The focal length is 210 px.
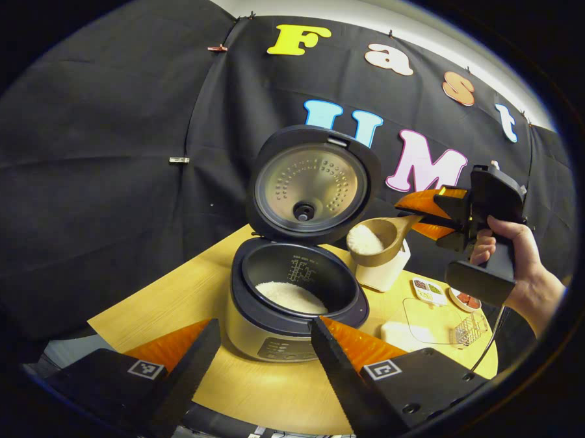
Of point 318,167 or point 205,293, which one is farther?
point 205,293

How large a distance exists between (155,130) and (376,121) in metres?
0.896

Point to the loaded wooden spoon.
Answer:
(374, 239)

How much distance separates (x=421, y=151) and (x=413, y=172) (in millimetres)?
116

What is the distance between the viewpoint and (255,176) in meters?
0.336

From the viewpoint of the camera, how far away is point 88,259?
18.01 inches

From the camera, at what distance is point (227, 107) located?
81.2 centimetres

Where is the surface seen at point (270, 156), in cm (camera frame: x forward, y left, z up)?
(31.0, 3.3, 11.1)

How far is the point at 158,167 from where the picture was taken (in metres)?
0.704

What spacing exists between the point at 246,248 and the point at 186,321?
0.205 meters

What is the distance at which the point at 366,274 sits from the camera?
23.61 inches

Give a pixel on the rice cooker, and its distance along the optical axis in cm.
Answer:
[299, 294], 42.0 cm

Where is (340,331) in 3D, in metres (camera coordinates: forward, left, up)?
(0.115, -0.034, -0.082)

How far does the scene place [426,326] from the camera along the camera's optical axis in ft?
1.444

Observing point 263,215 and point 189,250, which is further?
point 189,250

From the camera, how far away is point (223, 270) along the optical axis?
1.677 ft

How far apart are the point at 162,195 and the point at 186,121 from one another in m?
0.407

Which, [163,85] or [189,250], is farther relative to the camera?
[189,250]

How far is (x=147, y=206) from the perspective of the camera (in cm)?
70.6
